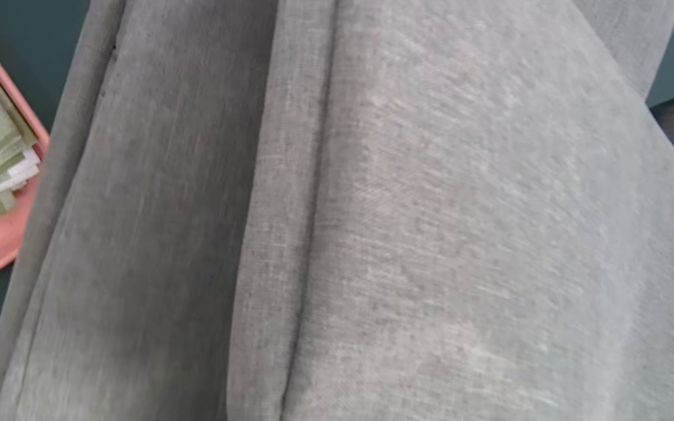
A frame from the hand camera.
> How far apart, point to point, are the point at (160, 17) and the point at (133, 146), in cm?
~3.9 cm
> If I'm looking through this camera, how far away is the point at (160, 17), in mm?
~129 mm
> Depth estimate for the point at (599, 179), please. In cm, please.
~16.4 cm
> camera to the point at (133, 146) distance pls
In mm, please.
~123 mm
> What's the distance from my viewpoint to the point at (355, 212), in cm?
~9.5 cm
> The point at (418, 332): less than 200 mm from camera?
yes
